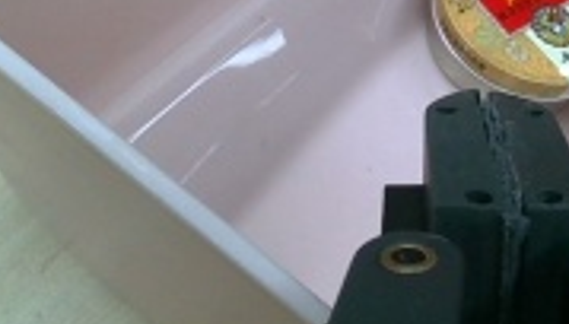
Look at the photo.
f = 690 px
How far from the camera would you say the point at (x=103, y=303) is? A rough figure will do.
20 centimetres.
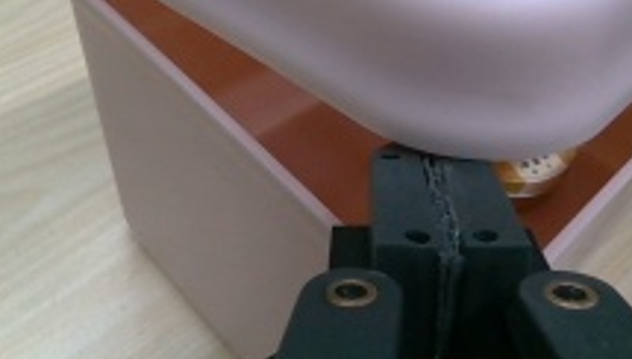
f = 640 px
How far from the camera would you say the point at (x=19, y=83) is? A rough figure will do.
32 centimetres.
